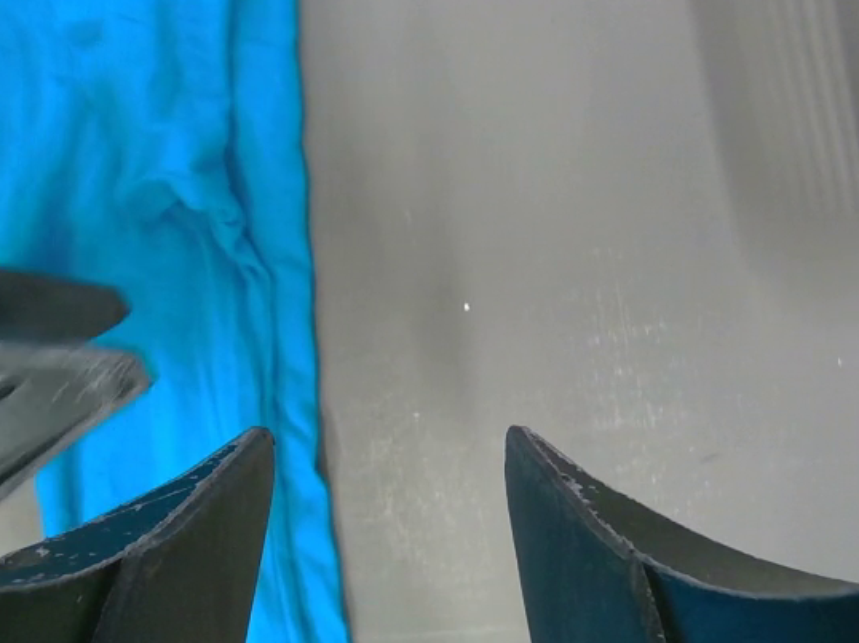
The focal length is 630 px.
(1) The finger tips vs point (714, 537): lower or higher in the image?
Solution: higher
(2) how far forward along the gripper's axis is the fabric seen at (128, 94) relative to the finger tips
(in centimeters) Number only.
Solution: 16.7
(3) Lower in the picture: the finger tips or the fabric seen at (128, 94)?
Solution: the finger tips
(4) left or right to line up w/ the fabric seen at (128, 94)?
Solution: left
